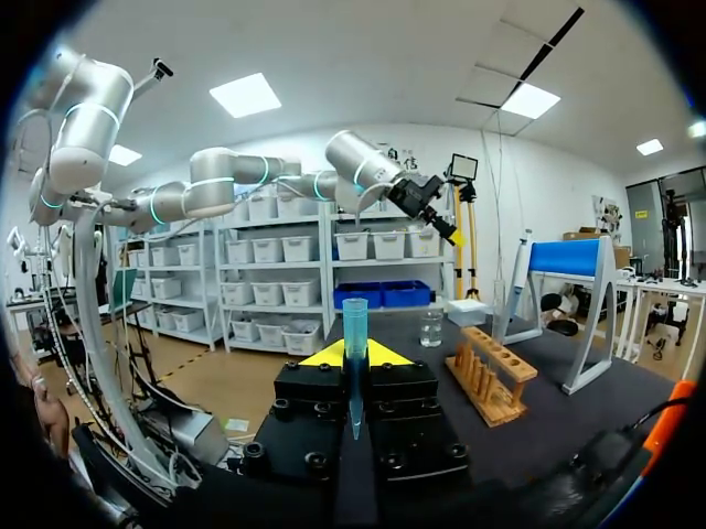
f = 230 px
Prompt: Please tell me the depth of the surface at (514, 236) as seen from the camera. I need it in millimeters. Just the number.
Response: 2481

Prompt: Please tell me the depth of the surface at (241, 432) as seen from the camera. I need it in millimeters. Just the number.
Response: 951

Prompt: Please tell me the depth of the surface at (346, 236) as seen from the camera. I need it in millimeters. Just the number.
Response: 1978

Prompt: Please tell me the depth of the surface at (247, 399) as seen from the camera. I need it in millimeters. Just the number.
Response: 1320

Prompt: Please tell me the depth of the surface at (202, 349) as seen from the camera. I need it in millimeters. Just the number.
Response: 2062

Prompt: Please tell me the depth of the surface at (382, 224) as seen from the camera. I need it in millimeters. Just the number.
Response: 2461

